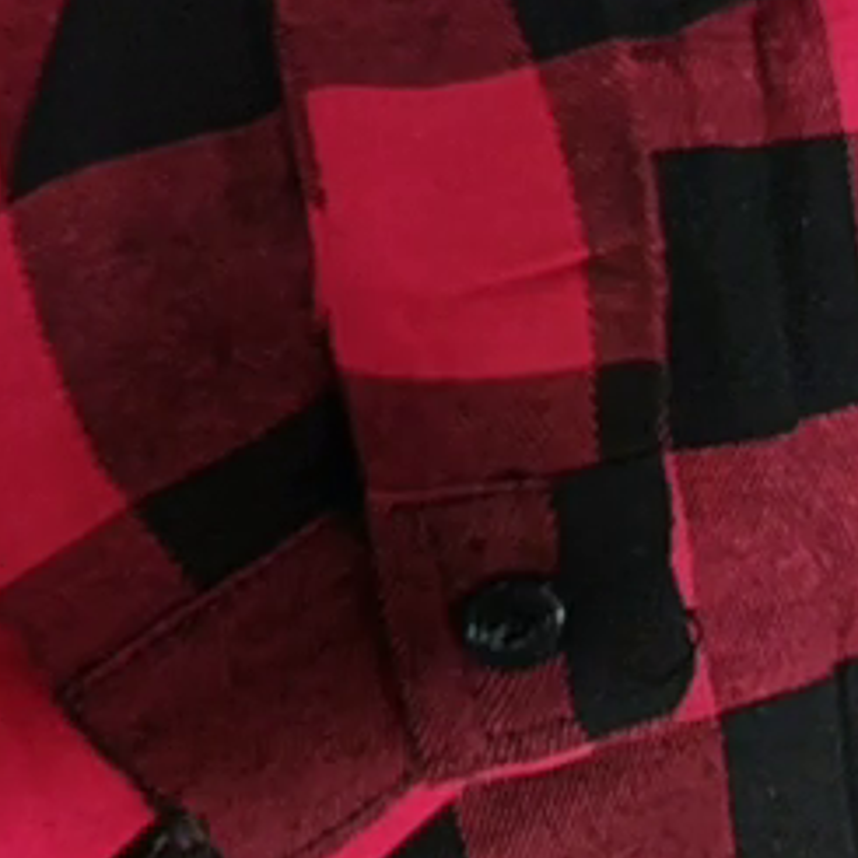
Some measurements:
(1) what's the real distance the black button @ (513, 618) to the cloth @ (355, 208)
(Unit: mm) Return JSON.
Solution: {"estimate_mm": 48}
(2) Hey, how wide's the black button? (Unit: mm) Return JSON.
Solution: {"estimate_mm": 12}
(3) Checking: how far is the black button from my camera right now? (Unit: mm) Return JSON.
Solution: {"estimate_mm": 130}
